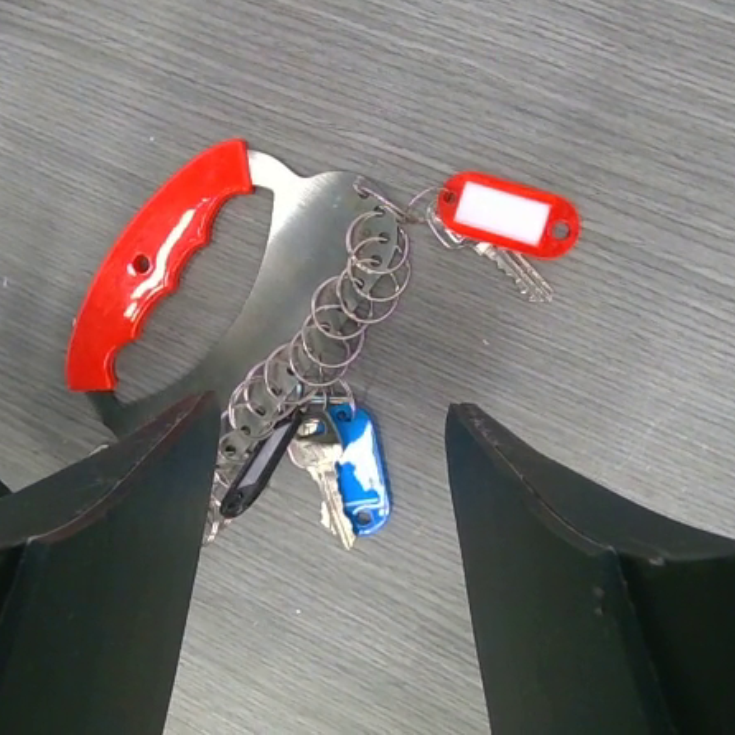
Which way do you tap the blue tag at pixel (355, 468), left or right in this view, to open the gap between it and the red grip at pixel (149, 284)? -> right
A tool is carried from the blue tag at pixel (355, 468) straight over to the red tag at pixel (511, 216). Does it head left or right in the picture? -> right
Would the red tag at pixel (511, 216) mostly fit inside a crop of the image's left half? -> no
